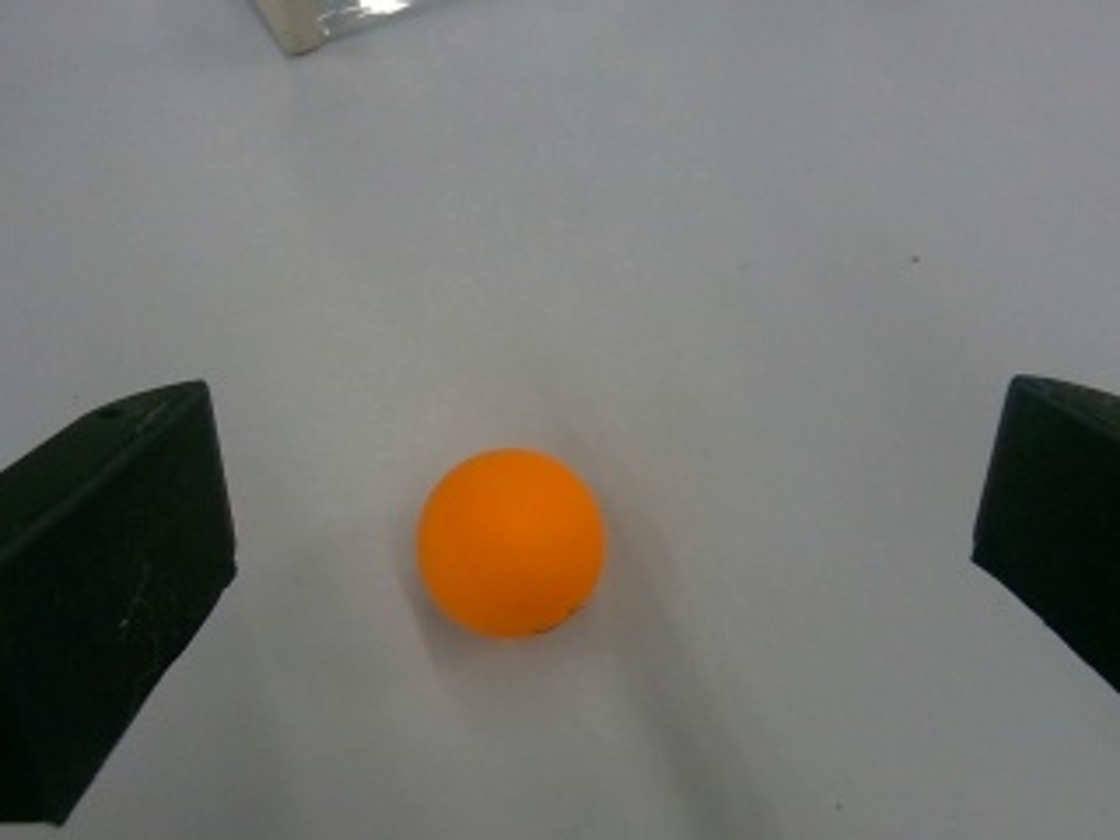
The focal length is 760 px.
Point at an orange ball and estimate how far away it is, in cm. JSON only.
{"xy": [509, 540], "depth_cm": 15.0}
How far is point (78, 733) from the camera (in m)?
0.063
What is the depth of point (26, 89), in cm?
23.5
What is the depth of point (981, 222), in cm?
22.6
